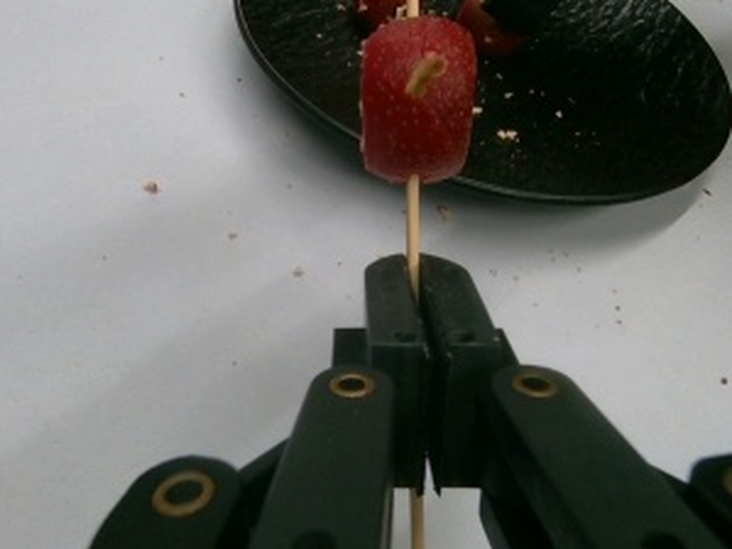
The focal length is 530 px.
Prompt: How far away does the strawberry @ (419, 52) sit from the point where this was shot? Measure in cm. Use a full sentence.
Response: In camera coordinates, the strawberry @ (419, 52) has a depth of 8.0 cm.

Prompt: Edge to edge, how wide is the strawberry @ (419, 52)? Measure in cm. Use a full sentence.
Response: The span of the strawberry @ (419, 52) from edge to edge is 1.8 cm.

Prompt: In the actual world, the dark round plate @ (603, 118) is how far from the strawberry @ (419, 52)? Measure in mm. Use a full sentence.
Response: The straight-line distance between the dark round plate @ (603, 118) and the strawberry @ (419, 52) is 163 mm.

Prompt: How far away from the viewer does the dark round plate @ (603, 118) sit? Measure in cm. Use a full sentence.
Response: The dark round plate @ (603, 118) is at a depth of 21.3 cm.

